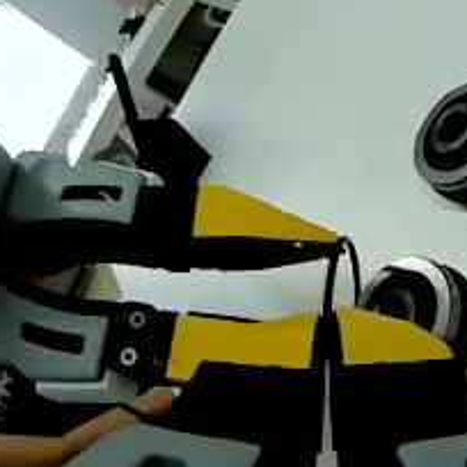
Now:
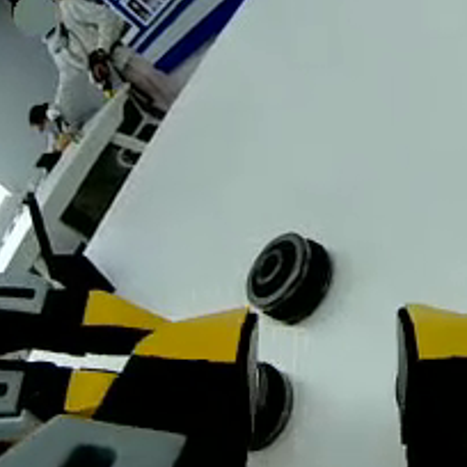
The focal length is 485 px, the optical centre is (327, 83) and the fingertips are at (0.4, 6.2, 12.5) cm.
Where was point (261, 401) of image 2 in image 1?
[456, 317]
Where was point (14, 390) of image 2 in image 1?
[95, 344]
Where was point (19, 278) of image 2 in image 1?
[99, 172]
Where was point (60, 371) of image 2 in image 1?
[160, 317]
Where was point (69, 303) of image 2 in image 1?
[171, 206]
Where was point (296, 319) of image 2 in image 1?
out of view
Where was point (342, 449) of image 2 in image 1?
out of view
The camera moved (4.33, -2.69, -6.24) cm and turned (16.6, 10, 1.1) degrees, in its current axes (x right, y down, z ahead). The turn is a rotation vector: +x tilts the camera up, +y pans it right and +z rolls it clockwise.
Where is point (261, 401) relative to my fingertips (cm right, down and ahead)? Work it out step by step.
In image 1: (456, 317)
Lens distortion: too large to triangulate
Depth ≈ 16.2 cm
Right of the camera ≈ -2.6 cm
Down from the camera ≈ 12.7 cm
From the fingertips = (right, down, depth) − fingertips = (-2.6, 12.7, 16.2) − (0.4, 6.2, 12.5) = (-3.0, 6.5, 3.7) cm
Would closing now pinch that exact spot? no
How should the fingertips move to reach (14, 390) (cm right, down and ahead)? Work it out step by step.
In image 1: (95, 344)
Lens distortion: too large to triangulate
Depth ≈ 13.3 cm
Right of the camera ≈ -12.4 cm
Down from the camera ≈ 12.2 cm
From the fingertips = (right, down, depth) − fingertips = (-12.4, 12.2, 13.3) − (0.4, 6.2, 12.5) = (-12.8, 6.0, 0.8) cm
Would closing now pinch that exact spot? no
